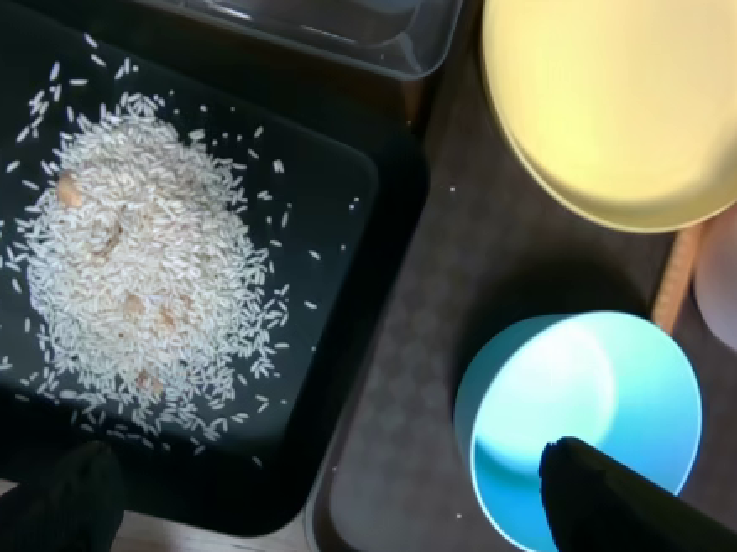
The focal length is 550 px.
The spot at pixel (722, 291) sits 30.6 cm from the camera.
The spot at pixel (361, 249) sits 26.5 cm from the camera.
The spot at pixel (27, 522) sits 6.4 cm from the camera.
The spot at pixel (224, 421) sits 25.9 cm from the camera.
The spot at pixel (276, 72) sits 21.7 cm from the camera.
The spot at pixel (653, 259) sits 31.1 cm from the camera.
